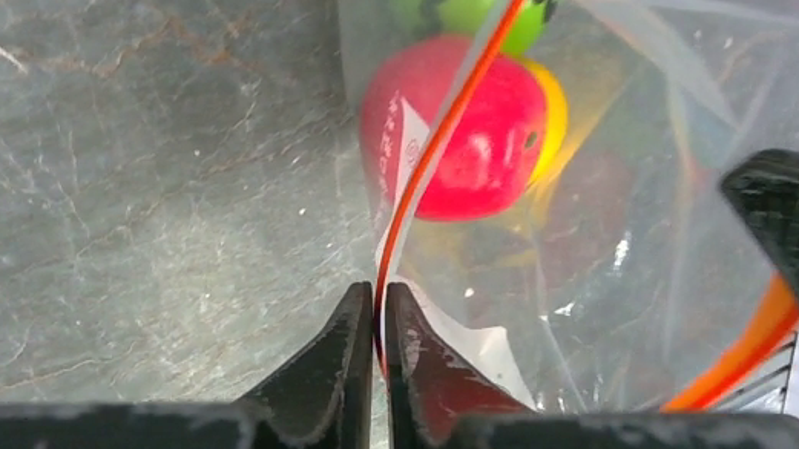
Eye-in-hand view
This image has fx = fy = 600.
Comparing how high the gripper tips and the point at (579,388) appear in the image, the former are higher.
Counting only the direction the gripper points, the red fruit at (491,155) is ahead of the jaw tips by 9 centimeters.
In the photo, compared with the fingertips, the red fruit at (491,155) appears higher.
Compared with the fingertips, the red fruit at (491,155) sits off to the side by 4 centimeters to the right.
